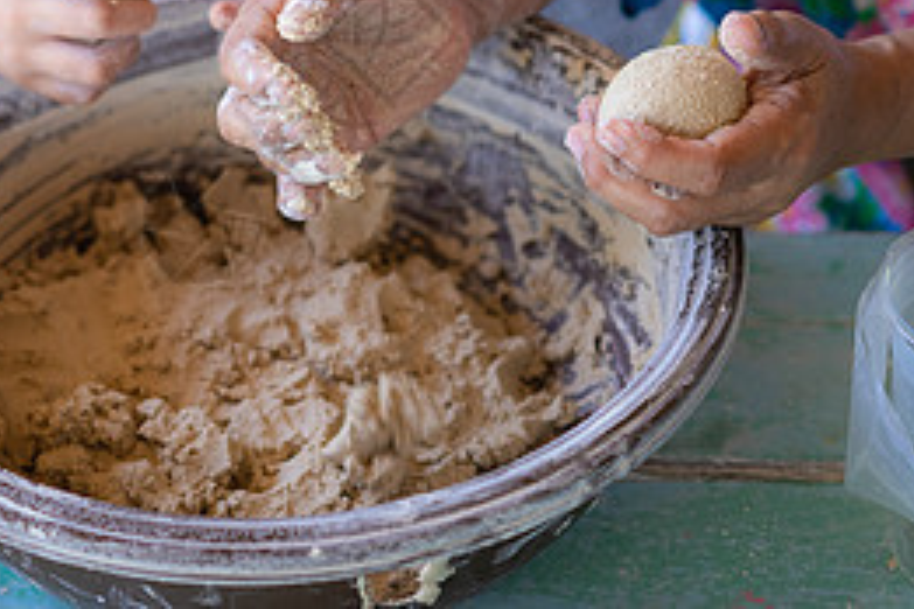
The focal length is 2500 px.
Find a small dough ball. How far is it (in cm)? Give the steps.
Pixel: (677, 92)
Edge pixels: (600, 99), (747, 89)
Size in the image = √((747 - 600)² + (99 - 89)²) = 147 px
True size ≈ 6.2 cm
Distance = focal length · true size / size in the image = 2500 · 6.2 / 147 = 105.4 cm
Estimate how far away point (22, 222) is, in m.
1.17
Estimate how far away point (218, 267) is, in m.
1.18
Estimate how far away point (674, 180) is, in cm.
101.1
